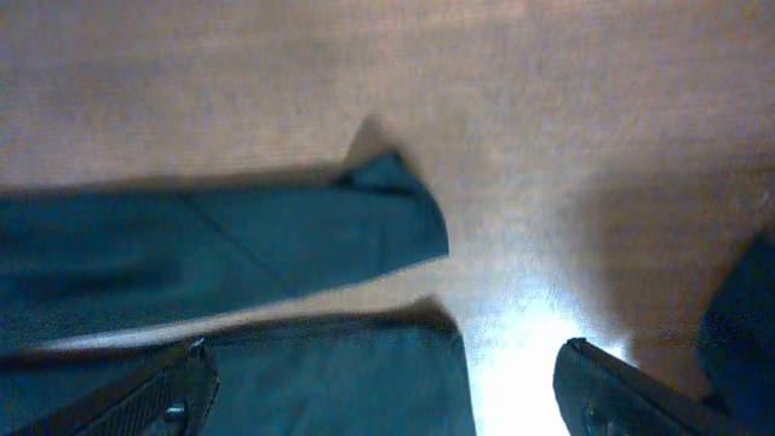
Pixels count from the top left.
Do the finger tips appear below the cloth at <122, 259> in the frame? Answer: Yes.
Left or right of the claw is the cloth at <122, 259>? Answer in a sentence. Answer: To bring the tool in line with the cloth at <122, 259>, nudge it left.
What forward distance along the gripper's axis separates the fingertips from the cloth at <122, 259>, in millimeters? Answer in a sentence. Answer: The forward offset of the cloth at <122, 259> from the gripper's fingertips along the gripper's pointing direction is 138 millimeters.
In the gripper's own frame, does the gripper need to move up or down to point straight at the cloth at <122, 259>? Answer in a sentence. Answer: In the end effector's frame, the vertical direction toward the cloth at <122, 259> is down.
